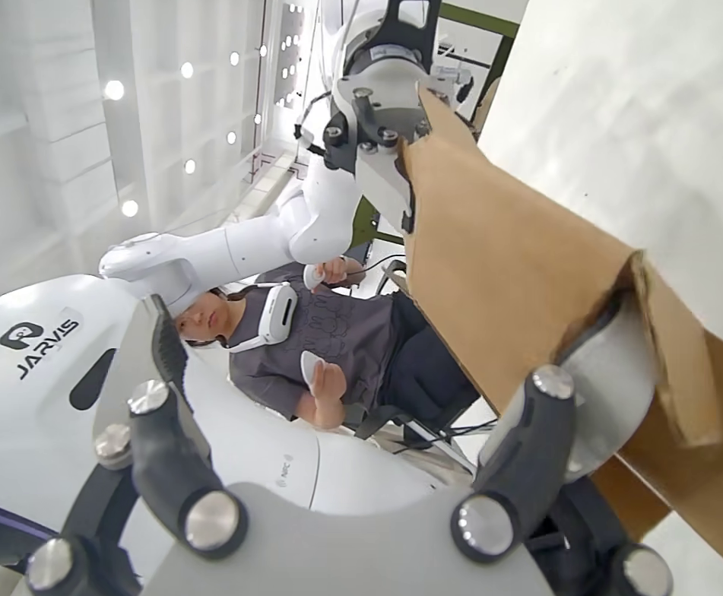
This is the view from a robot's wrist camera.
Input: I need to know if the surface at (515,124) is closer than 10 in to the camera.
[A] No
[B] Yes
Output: A
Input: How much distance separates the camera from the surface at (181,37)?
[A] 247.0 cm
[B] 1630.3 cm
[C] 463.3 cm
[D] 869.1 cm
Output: C
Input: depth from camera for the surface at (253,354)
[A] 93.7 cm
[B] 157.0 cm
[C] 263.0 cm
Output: A
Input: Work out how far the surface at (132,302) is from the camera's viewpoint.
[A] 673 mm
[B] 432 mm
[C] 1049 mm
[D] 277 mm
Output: B
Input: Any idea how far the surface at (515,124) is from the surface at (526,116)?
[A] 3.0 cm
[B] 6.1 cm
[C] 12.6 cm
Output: A
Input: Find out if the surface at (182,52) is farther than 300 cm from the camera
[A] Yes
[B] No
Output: A
